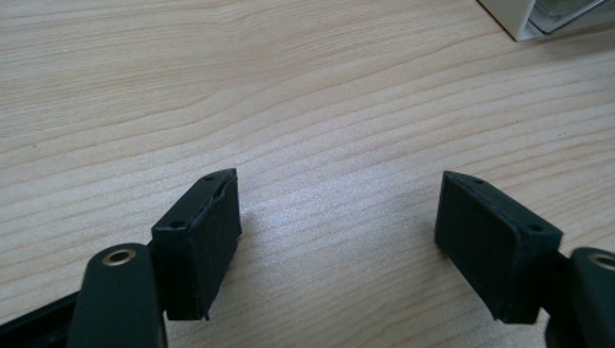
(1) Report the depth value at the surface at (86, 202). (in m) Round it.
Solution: 0.11 metres.
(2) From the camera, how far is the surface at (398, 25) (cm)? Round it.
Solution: 16 centimetres.
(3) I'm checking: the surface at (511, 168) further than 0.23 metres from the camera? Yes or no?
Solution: No.
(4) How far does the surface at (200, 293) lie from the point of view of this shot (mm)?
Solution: 68 millimetres.
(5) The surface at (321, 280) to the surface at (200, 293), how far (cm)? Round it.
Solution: 4 centimetres.
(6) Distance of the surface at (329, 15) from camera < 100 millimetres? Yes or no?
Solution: No.
